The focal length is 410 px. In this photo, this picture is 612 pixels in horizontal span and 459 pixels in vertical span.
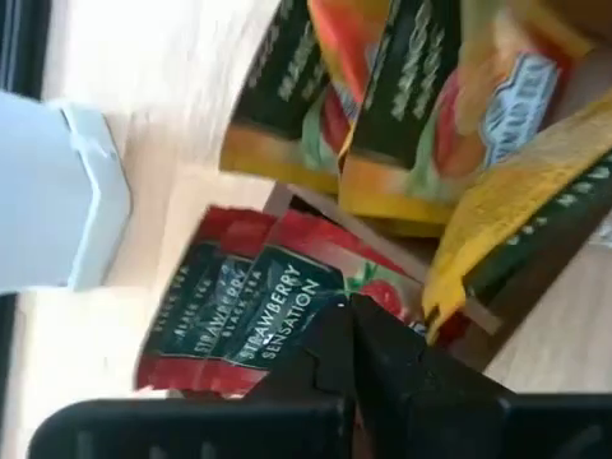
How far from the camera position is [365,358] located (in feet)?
0.269

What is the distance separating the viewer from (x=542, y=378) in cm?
13.8

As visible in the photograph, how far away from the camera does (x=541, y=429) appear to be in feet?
0.117

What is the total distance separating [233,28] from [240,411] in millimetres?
212

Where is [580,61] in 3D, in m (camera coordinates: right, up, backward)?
(0.084, 0.052, -0.126)

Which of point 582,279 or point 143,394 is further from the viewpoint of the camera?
point 143,394

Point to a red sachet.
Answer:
(239, 318)

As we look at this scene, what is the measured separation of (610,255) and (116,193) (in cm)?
24.1

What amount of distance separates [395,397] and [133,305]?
0.736ft

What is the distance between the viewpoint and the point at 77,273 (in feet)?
0.800

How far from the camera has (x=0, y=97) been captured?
0.222 meters

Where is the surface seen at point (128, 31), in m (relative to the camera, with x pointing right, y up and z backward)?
(-0.110, 0.123, -0.254)

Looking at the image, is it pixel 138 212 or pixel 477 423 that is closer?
pixel 477 423

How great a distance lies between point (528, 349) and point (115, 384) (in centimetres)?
24.2

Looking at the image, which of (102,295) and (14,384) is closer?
(102,295)

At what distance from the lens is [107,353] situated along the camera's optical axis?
0.268 metres

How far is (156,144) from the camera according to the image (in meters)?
0.241

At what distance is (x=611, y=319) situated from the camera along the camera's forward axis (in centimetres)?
12.8
